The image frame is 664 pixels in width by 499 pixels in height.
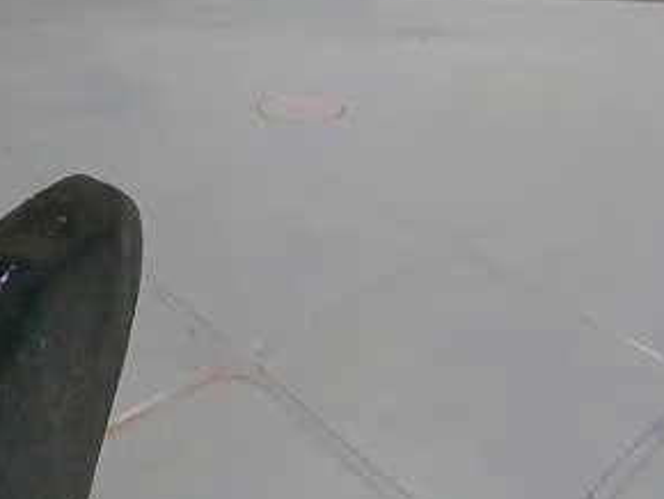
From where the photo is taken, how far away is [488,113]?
0.539 meters

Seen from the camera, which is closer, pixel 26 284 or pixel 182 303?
pixel 26 284

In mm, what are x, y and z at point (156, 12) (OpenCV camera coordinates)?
(-150, -204, 786)

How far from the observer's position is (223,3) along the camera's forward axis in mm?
806

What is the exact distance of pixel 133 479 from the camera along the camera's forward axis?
0.245m

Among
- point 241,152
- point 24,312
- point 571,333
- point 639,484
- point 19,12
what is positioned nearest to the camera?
point 24,312

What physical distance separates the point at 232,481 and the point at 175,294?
101 mm

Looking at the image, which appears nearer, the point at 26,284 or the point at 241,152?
the point at 26,284

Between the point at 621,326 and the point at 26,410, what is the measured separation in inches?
10.96

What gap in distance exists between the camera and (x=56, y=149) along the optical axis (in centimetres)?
46.1

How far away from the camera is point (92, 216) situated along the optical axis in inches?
3.49

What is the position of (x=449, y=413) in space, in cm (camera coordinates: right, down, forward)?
(3.4, 4.7, 27.4)

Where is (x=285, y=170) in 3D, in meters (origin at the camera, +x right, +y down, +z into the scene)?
(-0.022, -0.038, 0.445)

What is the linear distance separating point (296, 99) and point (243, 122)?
5.5cm

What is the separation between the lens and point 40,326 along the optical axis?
74mm

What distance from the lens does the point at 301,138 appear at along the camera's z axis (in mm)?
486

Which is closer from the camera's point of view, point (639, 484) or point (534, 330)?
point (639, 484)

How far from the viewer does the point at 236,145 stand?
0.472 m

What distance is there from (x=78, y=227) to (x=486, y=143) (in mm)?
420

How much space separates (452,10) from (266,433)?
61.5cm

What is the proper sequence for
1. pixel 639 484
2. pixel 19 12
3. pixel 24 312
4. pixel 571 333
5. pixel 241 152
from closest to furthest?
pixel 24 312, pixel 639 484, pixel 571 333, pixel 241 152, pixel 19 12

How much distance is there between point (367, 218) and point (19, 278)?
0.323m

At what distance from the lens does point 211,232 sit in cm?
37.8
